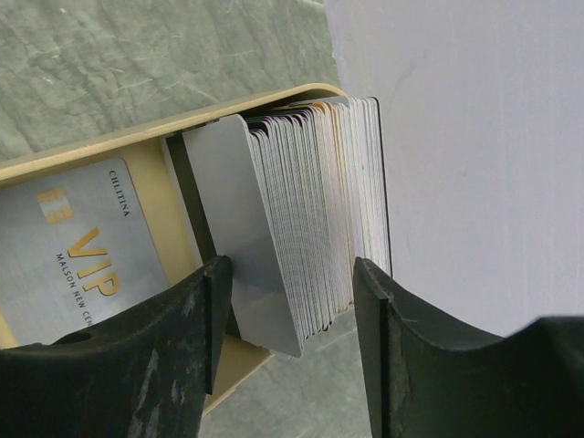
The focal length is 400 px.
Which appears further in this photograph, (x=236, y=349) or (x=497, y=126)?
(x=497, y=126)

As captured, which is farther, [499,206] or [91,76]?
[499,206]

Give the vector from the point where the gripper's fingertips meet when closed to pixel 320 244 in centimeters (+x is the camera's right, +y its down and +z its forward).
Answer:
(1.1, -0.8, 0.0)

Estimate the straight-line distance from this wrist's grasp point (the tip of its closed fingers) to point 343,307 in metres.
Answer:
0.031

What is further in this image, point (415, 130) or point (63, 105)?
point (415, 130)

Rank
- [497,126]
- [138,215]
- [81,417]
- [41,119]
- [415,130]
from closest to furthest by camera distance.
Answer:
[81,417]
[41,119]
[138,215]
[497,126]
[415,130]

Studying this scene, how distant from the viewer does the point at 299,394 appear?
246 millimetres

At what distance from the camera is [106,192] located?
0.495ft

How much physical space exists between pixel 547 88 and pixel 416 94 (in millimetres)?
63

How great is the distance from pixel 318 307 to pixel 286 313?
0.051 ft

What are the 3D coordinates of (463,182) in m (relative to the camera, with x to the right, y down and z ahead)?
(0.096, -0.021, 0.217)

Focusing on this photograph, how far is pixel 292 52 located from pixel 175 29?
0.215ft

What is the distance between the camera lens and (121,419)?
6.3 centimetres

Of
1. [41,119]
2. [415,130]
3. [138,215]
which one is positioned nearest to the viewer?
[41,119]

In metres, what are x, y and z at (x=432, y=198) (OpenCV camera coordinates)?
(0.085, -0.012, 0.234)

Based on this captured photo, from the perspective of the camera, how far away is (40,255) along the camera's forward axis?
13.9 cm

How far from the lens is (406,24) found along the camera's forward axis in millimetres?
197

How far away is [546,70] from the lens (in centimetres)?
16.7

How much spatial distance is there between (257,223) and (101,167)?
0.213 ft

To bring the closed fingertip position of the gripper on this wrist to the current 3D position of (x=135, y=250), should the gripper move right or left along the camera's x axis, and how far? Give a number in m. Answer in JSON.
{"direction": "left", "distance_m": 0.062}

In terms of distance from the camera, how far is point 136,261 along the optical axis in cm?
16.0

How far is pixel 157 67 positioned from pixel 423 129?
0.140 m

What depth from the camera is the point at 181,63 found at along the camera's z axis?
0.550 feet

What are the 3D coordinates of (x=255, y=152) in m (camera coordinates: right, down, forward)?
(-0.011, -0.021, 0.124)

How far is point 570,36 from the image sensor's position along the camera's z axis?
0.511 ft

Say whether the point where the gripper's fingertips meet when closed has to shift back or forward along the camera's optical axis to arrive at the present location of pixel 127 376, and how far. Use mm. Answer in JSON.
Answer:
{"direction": "back", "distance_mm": 86}
